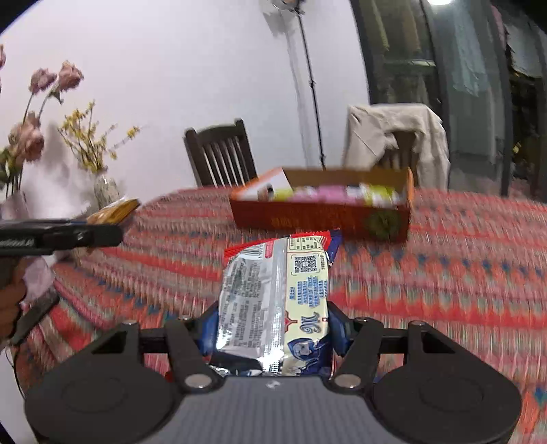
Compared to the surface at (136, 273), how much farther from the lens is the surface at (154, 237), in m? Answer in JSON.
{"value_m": 0.130}
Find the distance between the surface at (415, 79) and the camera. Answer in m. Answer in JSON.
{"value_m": 1.430}
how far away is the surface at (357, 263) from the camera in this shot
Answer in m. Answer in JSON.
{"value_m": 0.343}
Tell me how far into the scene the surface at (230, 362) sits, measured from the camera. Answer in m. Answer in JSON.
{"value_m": 0.107}
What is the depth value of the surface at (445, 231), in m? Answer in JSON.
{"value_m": 0.371}
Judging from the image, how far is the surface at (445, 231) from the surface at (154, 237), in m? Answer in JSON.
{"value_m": 0.604}
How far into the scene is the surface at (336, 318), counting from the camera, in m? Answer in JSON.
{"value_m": 0.111}
